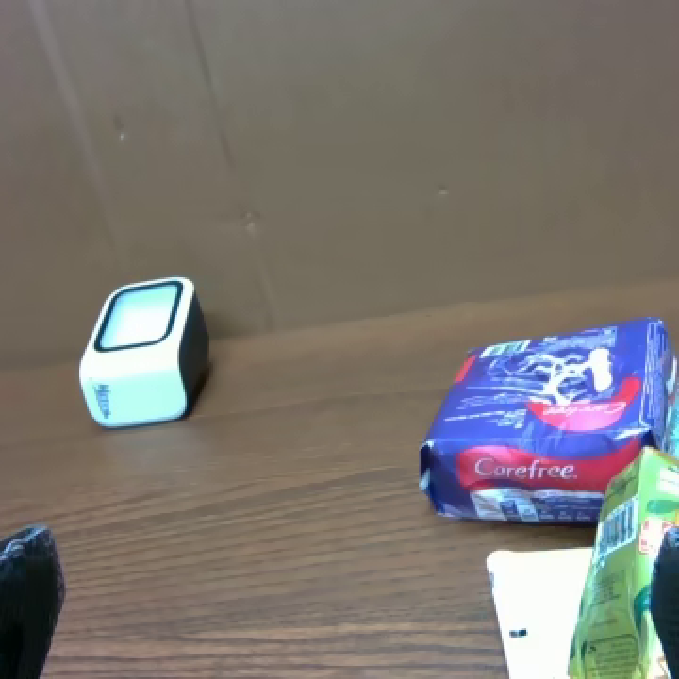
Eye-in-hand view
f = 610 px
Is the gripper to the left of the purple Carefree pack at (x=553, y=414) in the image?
Yep.
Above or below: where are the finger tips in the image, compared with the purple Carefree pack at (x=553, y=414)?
Below.
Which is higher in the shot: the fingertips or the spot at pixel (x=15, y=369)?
The spot at pixel (x=15, y=369).
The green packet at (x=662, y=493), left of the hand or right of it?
Right.
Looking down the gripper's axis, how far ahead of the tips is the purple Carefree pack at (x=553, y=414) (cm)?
20.1 centimeters.
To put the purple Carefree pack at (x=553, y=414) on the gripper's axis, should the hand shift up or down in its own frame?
Down.
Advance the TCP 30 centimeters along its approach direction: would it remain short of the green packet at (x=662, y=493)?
Nope.
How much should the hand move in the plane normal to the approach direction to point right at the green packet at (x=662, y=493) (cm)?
Right 11.9 centimeters, down 8.1 centimeters.
